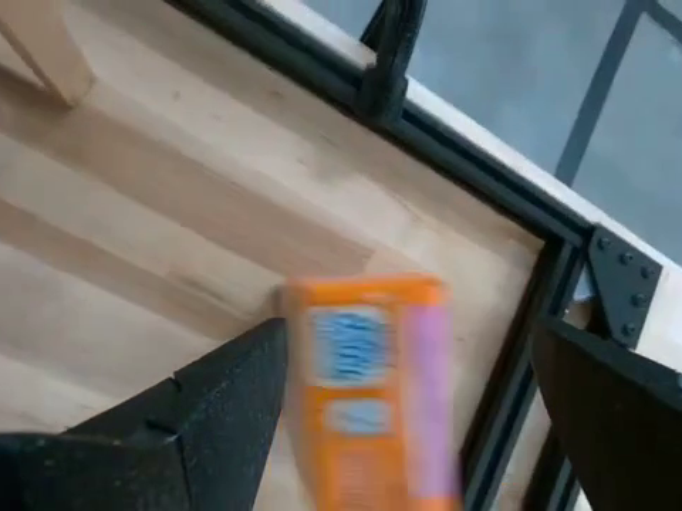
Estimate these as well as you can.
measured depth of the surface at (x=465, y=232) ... 28 cm
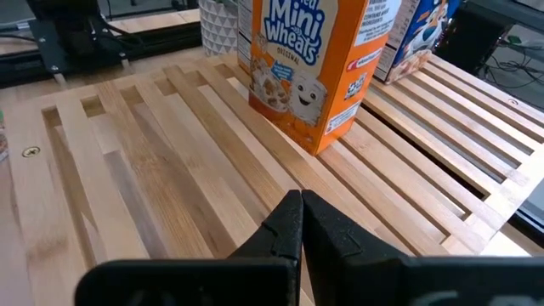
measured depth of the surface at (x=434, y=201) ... 18 cm
